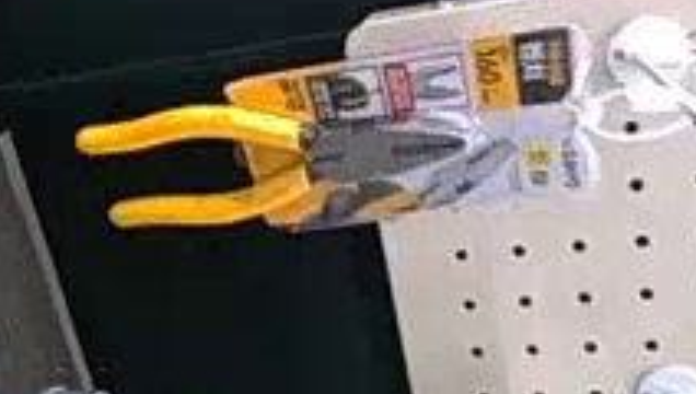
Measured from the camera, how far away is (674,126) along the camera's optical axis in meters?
0.33

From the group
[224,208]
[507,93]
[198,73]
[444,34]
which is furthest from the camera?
[198,73]

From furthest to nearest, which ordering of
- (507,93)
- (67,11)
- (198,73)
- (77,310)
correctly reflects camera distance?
1. (77,310)
2. (67,11)
3. (198,73)
4. (507,93)

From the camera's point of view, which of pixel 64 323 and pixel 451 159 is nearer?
pixel 451 159

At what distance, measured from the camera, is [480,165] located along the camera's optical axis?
28.1 cm

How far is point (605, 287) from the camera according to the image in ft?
1.21

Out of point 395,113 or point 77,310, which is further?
point 77,310

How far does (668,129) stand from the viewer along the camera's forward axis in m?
0.33

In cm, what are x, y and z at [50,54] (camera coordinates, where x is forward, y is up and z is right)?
(44.3, 9.3, -19.4)

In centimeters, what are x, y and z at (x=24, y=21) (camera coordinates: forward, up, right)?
(43.9, 11.4, -21.0)

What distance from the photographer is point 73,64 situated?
443 mm

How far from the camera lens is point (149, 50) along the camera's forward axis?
428 millimetres

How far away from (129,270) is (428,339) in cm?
22.3

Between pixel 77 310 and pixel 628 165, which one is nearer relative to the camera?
pixel 628 165

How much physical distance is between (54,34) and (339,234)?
0.733 ft

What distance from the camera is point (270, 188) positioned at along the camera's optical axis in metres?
0.29

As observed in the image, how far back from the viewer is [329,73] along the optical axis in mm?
267

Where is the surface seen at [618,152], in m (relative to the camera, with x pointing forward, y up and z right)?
(0.342, 0.022, 0.127)

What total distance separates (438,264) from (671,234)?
0.11 meters

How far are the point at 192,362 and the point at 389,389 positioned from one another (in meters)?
0.14

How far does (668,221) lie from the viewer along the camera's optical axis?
35.1 centimetres

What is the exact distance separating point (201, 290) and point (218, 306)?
0.63 inches

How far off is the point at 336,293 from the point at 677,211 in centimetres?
21.1
